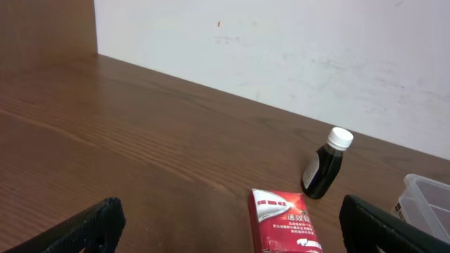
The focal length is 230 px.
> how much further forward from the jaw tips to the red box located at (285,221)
around 114 millimetres
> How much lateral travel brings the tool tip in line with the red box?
right by 68 millimetres
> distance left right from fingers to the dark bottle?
right by 142 millimetres
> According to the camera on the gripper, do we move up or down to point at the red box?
down
